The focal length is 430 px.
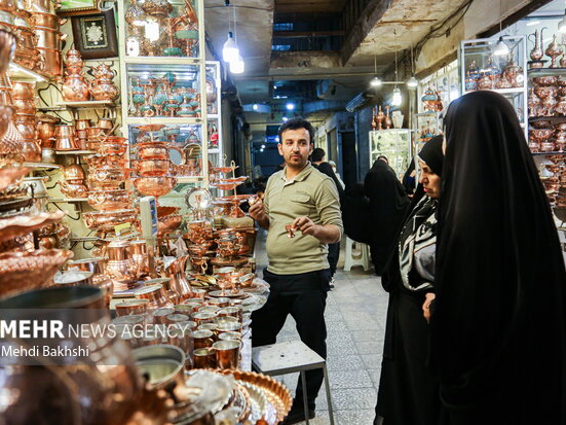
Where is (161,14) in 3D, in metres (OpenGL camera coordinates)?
(-0.94, 1.52, -3.32)

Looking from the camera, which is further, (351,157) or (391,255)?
(351,157)

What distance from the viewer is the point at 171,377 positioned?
66cm

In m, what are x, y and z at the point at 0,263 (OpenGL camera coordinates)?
(-0.47, -0.09, -0.72)

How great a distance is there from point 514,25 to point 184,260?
5.60 meters

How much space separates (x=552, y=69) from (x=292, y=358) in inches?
201

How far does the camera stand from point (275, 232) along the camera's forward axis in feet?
8.60

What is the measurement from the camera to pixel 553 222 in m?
1.40

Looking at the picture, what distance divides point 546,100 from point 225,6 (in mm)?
4117

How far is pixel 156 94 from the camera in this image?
11.0 ft

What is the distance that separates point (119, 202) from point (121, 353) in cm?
163

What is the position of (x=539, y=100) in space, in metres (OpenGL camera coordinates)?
(3.21, 1.40, -5.34)

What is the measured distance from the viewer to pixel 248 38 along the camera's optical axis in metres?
6.68

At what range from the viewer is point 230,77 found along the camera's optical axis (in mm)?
8496

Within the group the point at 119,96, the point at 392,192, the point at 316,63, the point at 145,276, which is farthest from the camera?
the point at 316,63

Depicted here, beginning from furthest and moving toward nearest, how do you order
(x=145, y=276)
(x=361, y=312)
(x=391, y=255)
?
(x=361, y=312) → (x=391, y=255) → (x=145, y=276)

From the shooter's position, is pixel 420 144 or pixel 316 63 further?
pixel 316 63

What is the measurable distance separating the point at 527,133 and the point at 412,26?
86.2 inches

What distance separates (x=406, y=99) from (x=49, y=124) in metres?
6.14

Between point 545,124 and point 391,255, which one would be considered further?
point 545,124

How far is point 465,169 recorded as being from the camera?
1.37m

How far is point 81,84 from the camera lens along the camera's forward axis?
3727 millimetres

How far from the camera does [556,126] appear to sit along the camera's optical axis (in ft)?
17.6
